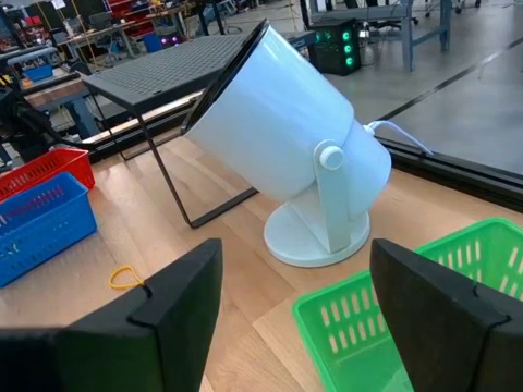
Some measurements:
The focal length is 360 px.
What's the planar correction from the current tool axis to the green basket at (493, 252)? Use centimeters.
The sideways and vertical offset from the gripper's axis to the green basket at (493, 252) is 13.9 centimeters right and 6.3 centimeters down.
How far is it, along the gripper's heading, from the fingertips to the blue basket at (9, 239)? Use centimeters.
Roughly 24.6 centimeters.
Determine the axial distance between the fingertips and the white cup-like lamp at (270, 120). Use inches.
5.6 inches.
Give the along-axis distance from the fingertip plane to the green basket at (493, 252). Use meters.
Around 0.111 meters forward.
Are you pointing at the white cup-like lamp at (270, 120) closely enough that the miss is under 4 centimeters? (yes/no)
yes
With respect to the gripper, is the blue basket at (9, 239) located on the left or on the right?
Going by the photo, left.
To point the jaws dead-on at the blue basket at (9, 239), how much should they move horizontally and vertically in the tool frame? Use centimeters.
The sideways and vertical offset from the gripper's axis to the blue basket at (9, 239) is 29.4 centimeters left and 12.4 centimeters down.
